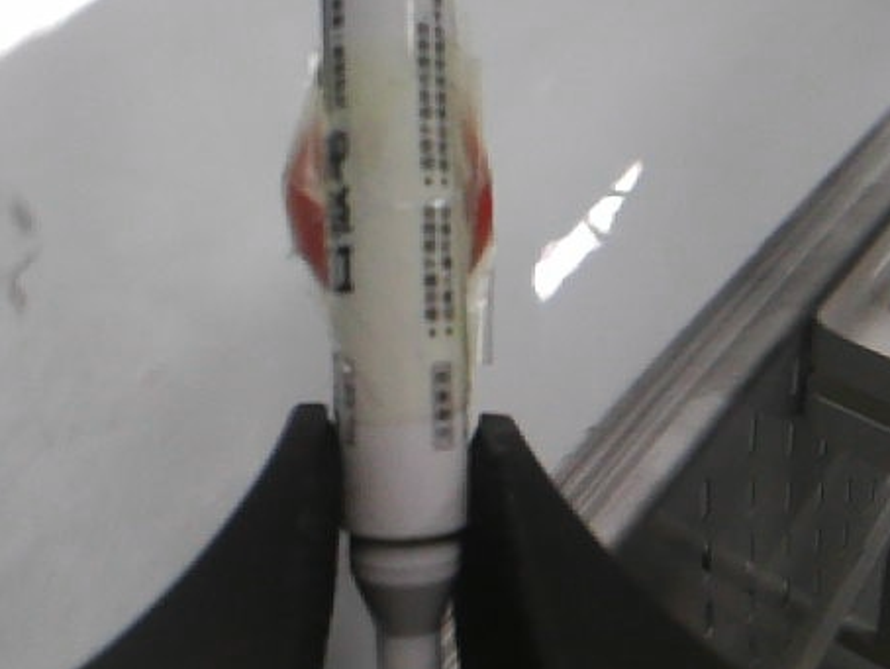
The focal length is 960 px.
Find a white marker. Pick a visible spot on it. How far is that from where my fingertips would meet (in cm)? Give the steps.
Where the fingertips would meet: at (401, 483), depth ≈ 11.6 cm
White marker: at (406, 199), depth ≈ 10.7 cm
Forward = object depth - fingertip depth = 10.7 - 11.6 = -0.9 cm
Right of the fingertips ≈ 0.1 cm
Down from the fingertips ≈ -3.4 cm
Straight-line distance = √(forward² + right² + down²) = √((-0.9)² + 0.1² + (-3.4)²) = 3.5 cm
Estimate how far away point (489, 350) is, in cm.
20.4
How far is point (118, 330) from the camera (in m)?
0.18
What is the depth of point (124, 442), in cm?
17.1
